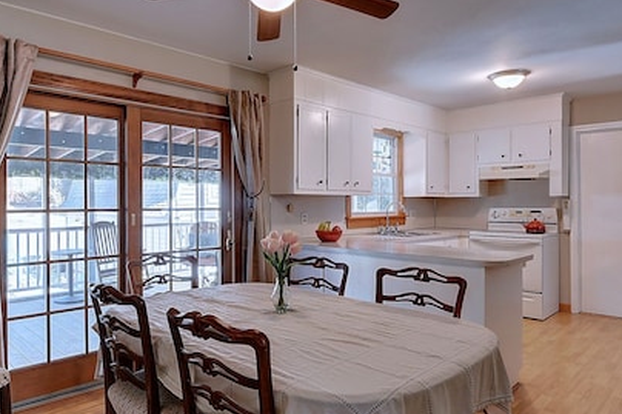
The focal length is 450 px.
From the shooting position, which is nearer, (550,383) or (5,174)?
(5,174)

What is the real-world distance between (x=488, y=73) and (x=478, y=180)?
1.79m

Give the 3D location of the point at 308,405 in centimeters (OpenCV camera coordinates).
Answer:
(-1, 55, 125)

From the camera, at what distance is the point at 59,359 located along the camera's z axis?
2.98m

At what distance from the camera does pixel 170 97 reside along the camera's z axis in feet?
11.5

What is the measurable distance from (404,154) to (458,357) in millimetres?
4392

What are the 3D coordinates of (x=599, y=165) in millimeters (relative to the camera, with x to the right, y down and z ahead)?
(3212, -469, 5221)

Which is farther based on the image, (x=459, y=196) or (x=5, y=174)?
(x=459, y=196)

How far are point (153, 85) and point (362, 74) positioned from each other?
1928mm

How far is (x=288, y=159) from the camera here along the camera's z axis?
3.97 metres

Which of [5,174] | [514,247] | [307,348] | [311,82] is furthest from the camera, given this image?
[514,247]

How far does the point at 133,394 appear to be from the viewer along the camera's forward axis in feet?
6.46

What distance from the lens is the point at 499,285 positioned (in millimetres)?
3015

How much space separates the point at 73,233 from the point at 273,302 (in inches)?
64.7

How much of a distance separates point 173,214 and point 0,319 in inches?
54.5

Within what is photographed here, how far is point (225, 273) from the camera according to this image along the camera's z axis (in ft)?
12.9

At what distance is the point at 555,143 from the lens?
5135mm

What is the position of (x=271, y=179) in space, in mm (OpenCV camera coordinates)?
(-371, -258, 4126)

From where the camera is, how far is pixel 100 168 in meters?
3.18

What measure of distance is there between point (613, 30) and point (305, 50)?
2.17 meters

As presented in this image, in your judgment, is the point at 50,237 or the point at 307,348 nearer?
the point at 307,348

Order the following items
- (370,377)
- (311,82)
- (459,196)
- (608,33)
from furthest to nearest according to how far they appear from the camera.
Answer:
(459,196)
(311,82)
(608,33)
(370,377)

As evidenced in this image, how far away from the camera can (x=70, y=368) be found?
3.02 m
